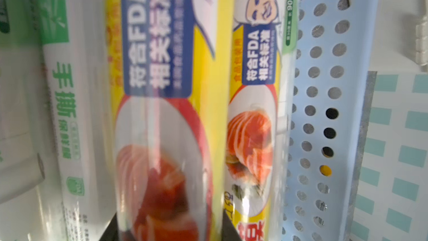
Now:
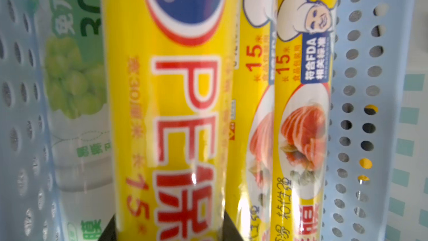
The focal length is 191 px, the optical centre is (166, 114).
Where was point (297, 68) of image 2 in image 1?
[238, 66]
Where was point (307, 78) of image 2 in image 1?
[248, 78]
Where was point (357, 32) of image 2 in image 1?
[321, 28]
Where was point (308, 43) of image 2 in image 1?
[249, 36]
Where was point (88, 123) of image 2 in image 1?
out of view
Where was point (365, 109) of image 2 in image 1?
[327, 113]
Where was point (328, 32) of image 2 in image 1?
[273, 25]
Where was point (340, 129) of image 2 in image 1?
[303, 133]
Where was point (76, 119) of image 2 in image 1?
out of view
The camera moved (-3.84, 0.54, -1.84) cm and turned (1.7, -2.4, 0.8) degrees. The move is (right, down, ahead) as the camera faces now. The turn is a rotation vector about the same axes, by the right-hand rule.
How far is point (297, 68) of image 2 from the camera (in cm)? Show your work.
In image 1: (238, 66)
Lens distortion: small
With the camera's turn undone = (238, 66) rotated by (-1.7, 2.4, -0.8) degrees = (246, 70)
Parallax in x = 246 − 297 = -51 px
Pixels from centre = 246 − 166 = 80 px
Depth = (focal length × move right − pixels from centre × move ahead) / parallax = (191 × (-3.84) − 80 × (-1.84)) / (-51) = (-733.44 − (-147.2)) / (-51) = -586.24 / (-51) = 11.5 cm
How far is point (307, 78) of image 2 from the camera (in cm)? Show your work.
In image 1: (248, 78)
Lens distortion: small
With the camera's turn undone = (248, 78) rotated by (-1.7, 2.4, -0.8) degrees = (257, 82)
Parallax in x = 257 − 307 = -50 px
Pixels from centre = 257 − 166 = 91 px
Depth = (focal length × move right − pixels from centre × move ahead) / parallax = (191 × (-3.84) − 91 × (-1.84)) / (-50) = (-733.44 − (-167.44)) / (-50) = -566 / (-50) = 11.3 cm
